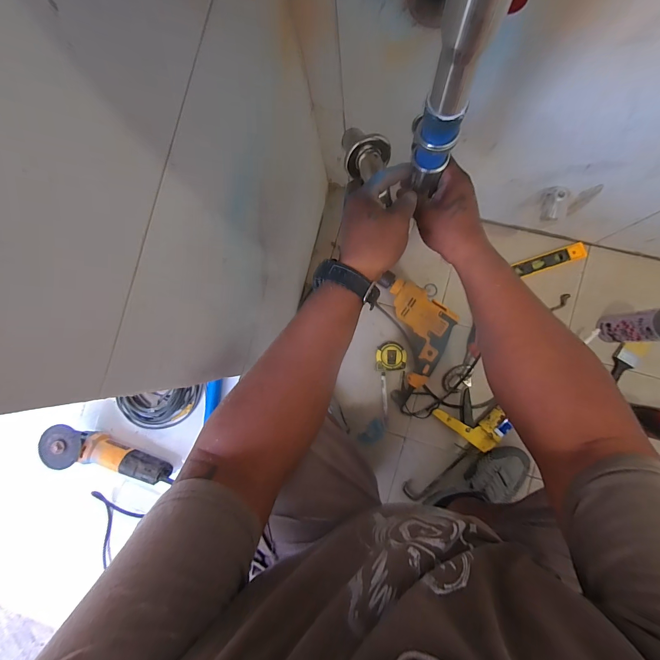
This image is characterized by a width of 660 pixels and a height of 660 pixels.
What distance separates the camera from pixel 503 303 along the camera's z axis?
345 millimetres

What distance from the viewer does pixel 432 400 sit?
0.78 meters

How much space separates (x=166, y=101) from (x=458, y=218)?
0.30m

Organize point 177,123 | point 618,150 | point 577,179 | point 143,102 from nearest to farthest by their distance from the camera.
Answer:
point 143,102
point 177,123
point 618,150
point 577,179

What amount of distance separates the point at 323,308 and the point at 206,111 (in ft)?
0.69

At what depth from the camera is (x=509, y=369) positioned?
33.6cm

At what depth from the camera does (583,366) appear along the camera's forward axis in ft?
0.98

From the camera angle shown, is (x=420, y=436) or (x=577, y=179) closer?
(x=577, y=179)

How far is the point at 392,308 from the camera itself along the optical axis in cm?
78.7

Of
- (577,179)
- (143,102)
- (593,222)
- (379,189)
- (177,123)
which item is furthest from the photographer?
(593,222)

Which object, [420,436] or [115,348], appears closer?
[115,348]

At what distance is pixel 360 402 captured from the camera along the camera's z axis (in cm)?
80.6

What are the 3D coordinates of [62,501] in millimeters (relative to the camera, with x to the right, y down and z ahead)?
(-1137, 731, 1387)

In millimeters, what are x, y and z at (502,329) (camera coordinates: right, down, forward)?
(182, -1, 344)

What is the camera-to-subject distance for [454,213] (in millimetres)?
364

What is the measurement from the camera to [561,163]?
1.822ft

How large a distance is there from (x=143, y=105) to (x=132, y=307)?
0.15 metres

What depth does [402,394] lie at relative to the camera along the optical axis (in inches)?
30.49

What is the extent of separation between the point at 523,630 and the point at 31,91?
0.41 meters

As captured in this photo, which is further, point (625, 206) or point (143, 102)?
point (625, 206)

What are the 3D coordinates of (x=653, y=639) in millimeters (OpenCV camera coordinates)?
(172, 164, 173)

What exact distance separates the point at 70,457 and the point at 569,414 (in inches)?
37.70

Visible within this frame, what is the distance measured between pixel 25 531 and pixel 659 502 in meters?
1.93
